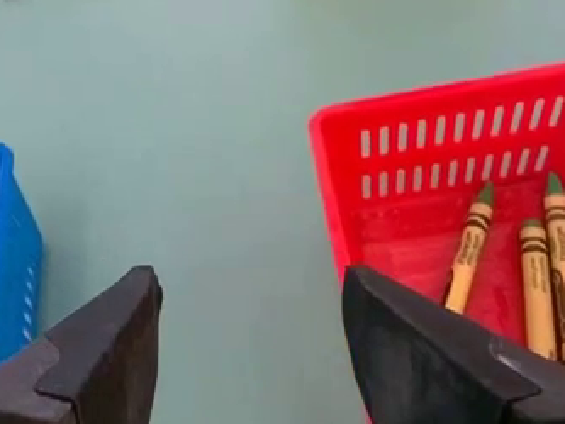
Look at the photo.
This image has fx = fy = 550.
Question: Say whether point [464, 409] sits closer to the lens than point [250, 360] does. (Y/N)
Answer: Y

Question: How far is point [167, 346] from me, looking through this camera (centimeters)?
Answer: around 23.2 cm

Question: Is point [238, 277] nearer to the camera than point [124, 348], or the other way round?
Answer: point [124, 348]

